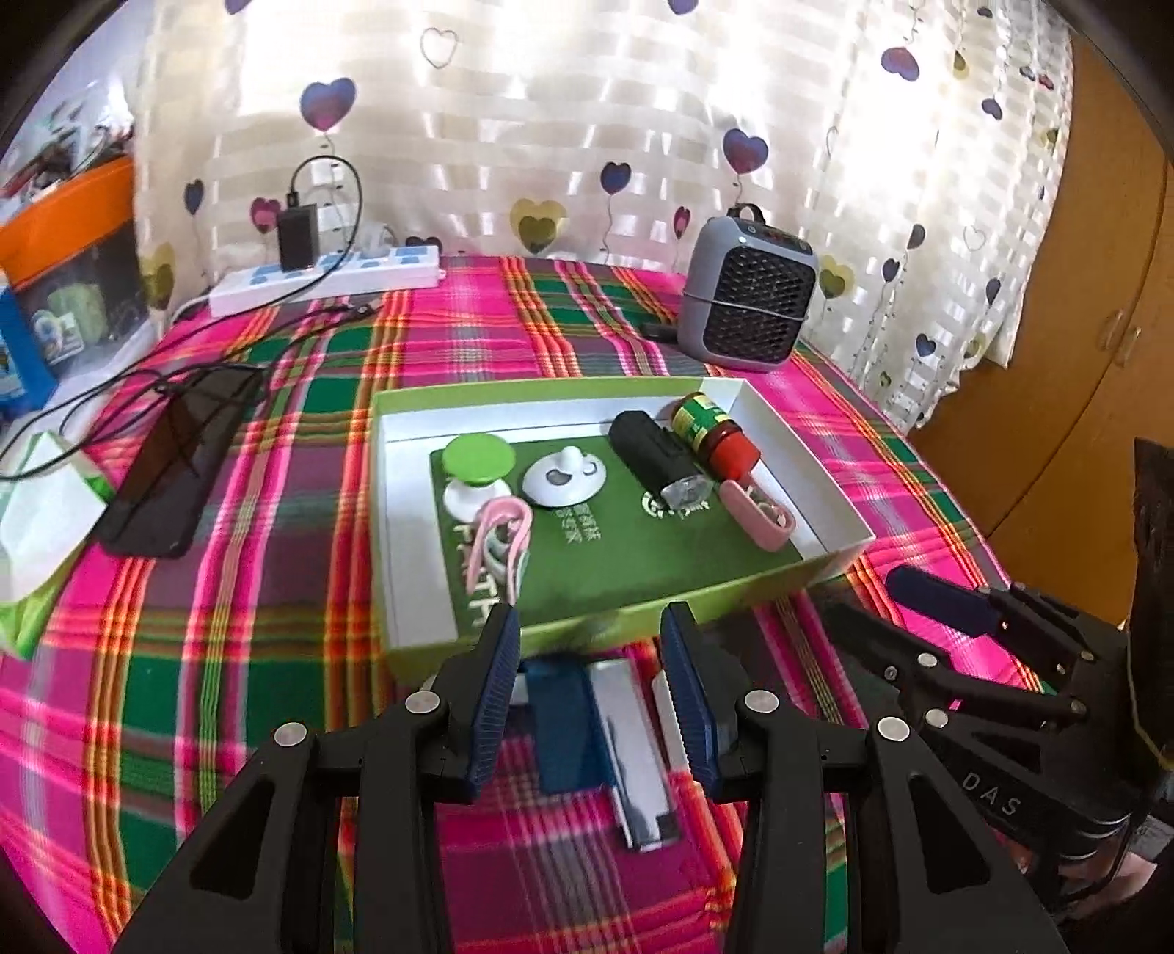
Operator: If a scanner swept across the photo starting from its right edge, which would it reach first, the power strip or the red-capped bottle near <715, 434>?
Robot: The red-capped bottle
Operator: Would shifting the red-capped bottle near <715, 434> a little to the left in the picture bring it closer to the green-topped knob there?
Robot: Yes
Operator: Cutting a taut straight cable from the camera to each object, which object, the silver bar or the black torch, gets the longer cable?
Robot: The black torch
Operator: If the items were numbered upward starting from the bottom of the picture, which of the black torch or the grey fan heater gets the smaller number?
Robot: The black torch
Operator: Would the gripper need to open less wide for the green-topped knob than for the grey fan heater?
Robot: Yes
Operator: A case fits the green-topped knob snugly. Would there be room to spare if the grey fan heater were put in it instead?
Robot: No
